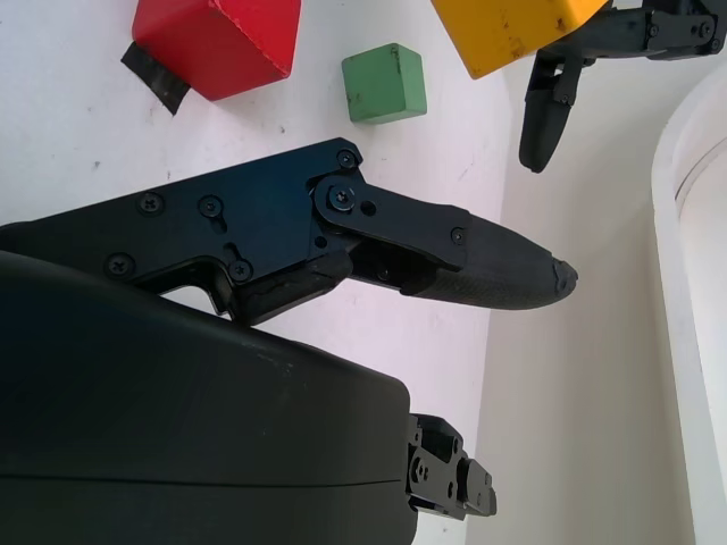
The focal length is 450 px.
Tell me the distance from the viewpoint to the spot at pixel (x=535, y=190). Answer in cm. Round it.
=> 118 cm from the camera.
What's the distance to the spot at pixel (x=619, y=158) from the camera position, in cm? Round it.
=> Looks like 114 cm.
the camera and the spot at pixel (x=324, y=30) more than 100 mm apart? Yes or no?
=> Yes
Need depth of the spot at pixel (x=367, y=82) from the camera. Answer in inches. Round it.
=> Close to 13 in.
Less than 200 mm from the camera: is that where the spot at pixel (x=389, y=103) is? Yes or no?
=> No
